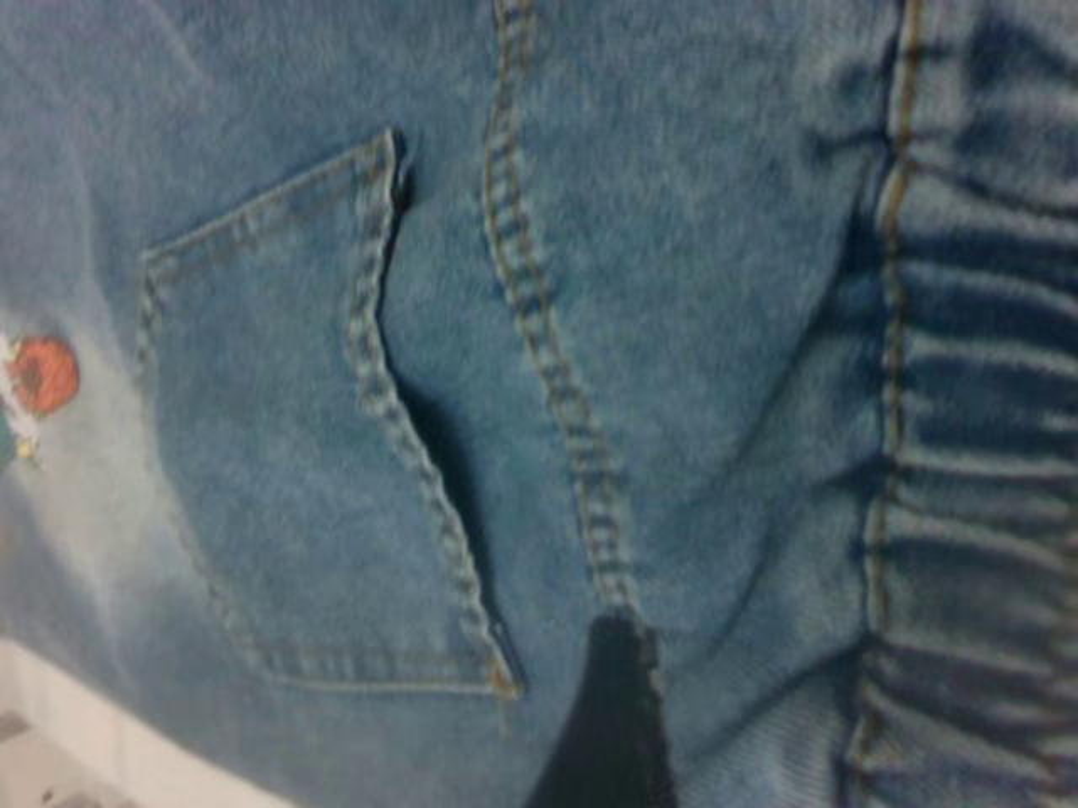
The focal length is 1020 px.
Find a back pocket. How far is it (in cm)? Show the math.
Pixel: (327, 546)
Edge pixels: (256, 197), (360, 688)
Apparent size = sqrt((360 - 256)**2 + (688 - 197)**2) = 502 px
Actual size ~ 11.1 cm
Depth = focal length * actual size / apparent size = 1020 * 11.1 / 502 = 22.6 cm
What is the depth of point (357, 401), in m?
0.20
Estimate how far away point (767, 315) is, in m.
0.13
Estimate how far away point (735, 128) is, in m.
0.13
